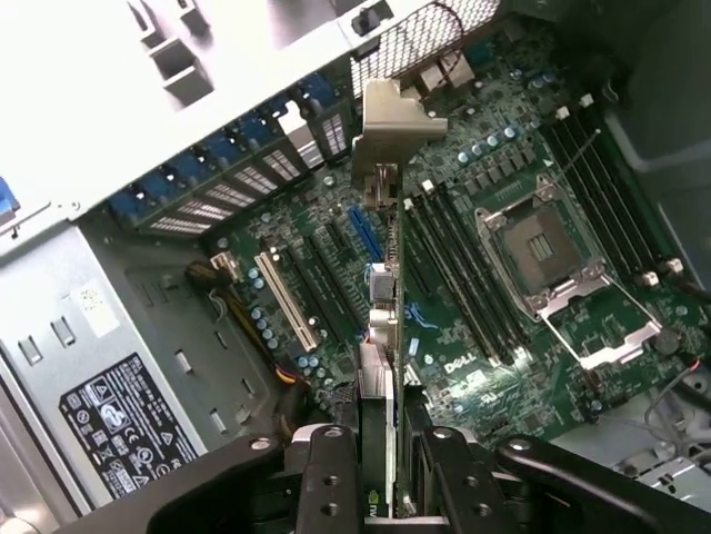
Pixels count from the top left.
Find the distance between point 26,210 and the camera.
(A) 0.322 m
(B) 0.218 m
(B) 0.218 m
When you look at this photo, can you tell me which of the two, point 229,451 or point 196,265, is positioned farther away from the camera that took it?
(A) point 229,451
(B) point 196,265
(B) point 196,265
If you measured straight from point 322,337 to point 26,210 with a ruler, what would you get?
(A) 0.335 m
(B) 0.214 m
(B) 0.214 m
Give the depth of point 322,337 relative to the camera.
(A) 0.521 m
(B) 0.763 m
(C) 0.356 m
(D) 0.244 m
(C) 0.356 m
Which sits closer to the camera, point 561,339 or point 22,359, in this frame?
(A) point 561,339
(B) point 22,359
(B) point 22,359
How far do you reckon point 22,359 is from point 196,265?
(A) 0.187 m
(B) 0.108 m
(B) 0.108 m
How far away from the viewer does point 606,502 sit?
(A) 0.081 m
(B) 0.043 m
(A) 0.081 m
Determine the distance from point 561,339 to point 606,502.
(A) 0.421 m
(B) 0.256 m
(B) 0.256 m
